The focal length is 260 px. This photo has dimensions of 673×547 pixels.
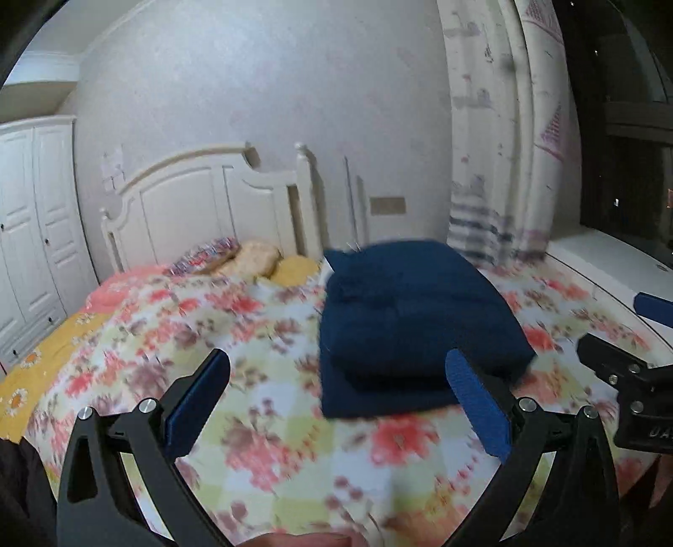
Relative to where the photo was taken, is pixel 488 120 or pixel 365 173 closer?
pixel 488 120

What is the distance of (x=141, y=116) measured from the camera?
1.052 metres

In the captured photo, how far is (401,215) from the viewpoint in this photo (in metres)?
1.283

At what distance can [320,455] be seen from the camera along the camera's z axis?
24.3cm

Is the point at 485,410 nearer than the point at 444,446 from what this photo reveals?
Yes

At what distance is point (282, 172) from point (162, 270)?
0.859m

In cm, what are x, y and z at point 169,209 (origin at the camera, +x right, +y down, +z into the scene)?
(-97.5, -39.8, 125.0)

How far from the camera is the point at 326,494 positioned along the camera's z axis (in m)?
0.197

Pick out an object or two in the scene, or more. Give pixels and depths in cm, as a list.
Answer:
- flowered bedspread [253, 442]: 26.2 cm
- dark blue padded jacket [412, 320]: 27.2 cm

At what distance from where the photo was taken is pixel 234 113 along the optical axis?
3.561 ft

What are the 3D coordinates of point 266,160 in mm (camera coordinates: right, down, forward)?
(-357, -596, 1191)

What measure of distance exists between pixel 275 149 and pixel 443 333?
48.21 inches

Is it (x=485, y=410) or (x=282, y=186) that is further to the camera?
(x=282, y=186)

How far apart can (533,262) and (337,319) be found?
640 millimetres

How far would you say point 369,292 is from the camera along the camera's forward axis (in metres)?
0.339

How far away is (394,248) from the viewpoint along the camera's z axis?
0.467 metres

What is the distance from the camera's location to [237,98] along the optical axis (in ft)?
3.446

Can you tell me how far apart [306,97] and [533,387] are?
1.376 meters
